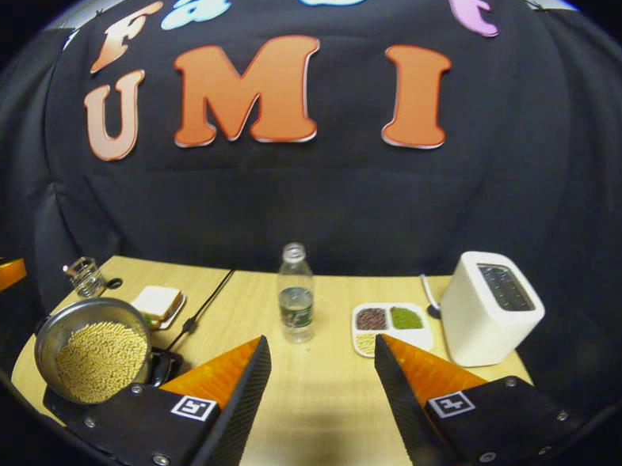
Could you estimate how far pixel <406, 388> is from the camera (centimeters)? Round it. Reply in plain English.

The camera is separated from pixel <406, 388> by 7 cm.

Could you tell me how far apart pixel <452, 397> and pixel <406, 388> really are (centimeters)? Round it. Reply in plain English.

A string stretched from pixel <452, 397> to pixel <406, 388> would measure 2 cm.

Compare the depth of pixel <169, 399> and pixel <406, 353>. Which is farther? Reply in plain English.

In this photo, of pixel <169, 399> and pixel <406, 353>, the more distant one is pixel <406, 353>.

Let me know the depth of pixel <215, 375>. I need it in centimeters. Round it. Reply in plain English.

Looking through the camera, pixel <215, 375> is about 8 cm away.

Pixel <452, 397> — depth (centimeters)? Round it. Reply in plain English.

From the viewpoint of this photo, pixel <452, 397> is 6 cm away.

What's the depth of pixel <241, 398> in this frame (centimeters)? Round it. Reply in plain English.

The camera sees pixel <241, 398> at a depth of 7 cm.

